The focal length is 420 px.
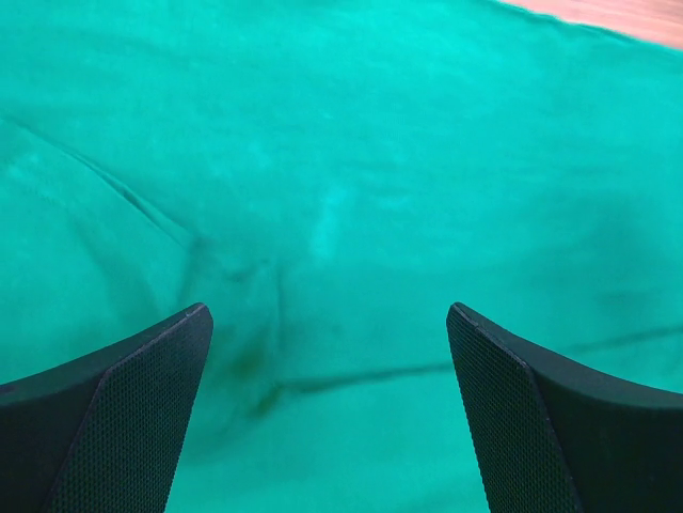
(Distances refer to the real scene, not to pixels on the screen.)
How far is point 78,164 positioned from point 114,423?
0.146m

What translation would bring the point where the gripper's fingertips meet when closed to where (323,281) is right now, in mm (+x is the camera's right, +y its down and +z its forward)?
(-5, -8, 75)

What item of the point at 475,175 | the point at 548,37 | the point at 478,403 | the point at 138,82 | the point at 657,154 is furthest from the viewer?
the point at 657,154

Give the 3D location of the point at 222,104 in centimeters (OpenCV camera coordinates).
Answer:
(-6.2, -8.0, 21.2)

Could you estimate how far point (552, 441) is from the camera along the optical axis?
7.6 cm

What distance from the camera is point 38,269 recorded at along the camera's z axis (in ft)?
0.592

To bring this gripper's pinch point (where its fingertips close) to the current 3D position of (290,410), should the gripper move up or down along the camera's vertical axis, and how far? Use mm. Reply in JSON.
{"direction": "down", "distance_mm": 57}

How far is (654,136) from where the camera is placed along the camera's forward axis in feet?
1.043

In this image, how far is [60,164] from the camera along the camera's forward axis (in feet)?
0.611

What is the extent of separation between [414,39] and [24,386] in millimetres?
258

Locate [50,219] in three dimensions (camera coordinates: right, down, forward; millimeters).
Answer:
(-130, -19, 183)

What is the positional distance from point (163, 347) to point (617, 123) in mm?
341

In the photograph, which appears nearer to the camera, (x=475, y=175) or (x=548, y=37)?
(x=475, y=175)

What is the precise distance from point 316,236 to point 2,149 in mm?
145

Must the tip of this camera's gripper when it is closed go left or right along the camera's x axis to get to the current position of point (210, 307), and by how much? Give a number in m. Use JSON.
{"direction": "left", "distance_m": 0.059}

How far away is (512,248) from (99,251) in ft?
0.764

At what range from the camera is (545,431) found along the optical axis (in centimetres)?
7.9

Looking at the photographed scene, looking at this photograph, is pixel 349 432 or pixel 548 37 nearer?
pixel 349 432

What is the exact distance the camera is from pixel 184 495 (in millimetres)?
193

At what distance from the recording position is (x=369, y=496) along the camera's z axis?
224mm

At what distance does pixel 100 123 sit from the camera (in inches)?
7.61

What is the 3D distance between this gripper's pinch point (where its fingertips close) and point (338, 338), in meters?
0.078

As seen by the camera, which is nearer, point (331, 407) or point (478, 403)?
point (478, 403)

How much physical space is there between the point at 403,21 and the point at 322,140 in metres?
0.095

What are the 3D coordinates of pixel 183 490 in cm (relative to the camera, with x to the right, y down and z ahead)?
(-7.5, 10.6, 19.3)

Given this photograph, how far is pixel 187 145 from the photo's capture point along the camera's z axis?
0.206 metres

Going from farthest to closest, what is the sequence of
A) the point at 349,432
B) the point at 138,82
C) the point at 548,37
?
the point at 548,37 → the point at 349,432 → the point at 138,82
